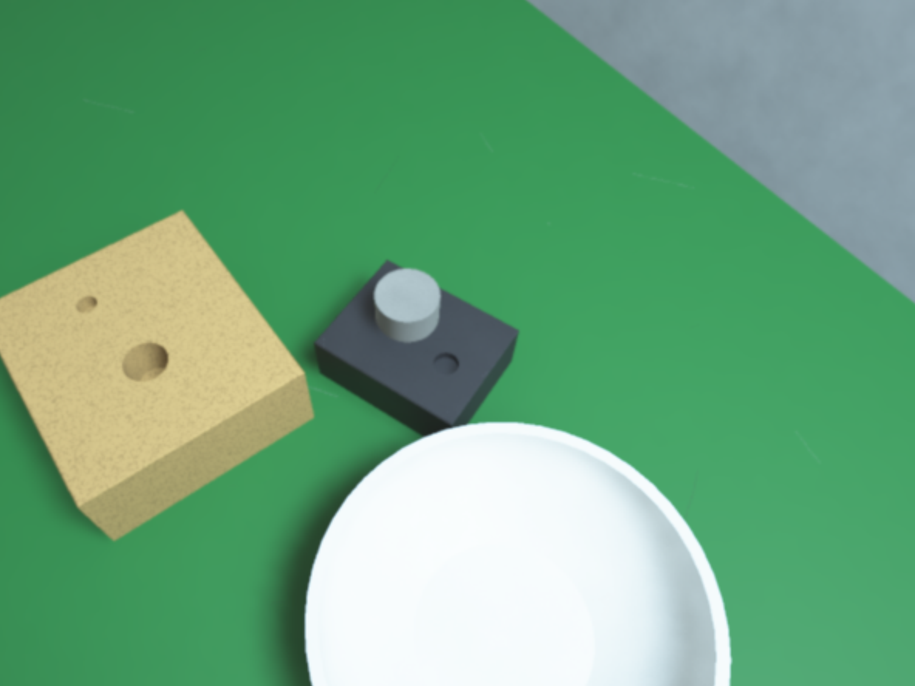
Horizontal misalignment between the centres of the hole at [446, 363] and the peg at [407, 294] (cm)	2.7
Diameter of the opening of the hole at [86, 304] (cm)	0.8
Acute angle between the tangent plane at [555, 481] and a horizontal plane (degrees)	47
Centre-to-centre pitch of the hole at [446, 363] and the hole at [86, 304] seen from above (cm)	14.1
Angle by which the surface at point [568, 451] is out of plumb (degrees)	10
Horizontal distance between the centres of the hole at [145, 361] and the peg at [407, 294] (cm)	10.1
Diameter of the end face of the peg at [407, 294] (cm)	2.6
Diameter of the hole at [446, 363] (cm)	1.0
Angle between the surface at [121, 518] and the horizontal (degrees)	90
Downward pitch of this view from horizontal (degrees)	57
